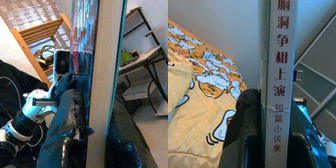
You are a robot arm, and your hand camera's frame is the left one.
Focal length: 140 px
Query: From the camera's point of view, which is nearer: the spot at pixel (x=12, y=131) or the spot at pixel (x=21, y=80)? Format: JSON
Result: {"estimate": "spot at pixel (x=12, y=131)"}
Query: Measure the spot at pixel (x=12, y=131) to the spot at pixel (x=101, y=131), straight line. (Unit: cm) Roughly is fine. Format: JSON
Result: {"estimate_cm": 31}
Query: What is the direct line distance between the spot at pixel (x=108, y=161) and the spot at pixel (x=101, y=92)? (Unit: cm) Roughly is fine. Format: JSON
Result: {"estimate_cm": 3}
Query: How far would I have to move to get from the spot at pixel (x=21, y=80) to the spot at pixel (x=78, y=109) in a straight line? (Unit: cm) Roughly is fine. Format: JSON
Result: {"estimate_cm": 90}
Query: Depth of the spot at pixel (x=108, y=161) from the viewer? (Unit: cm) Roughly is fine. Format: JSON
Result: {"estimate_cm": 6}
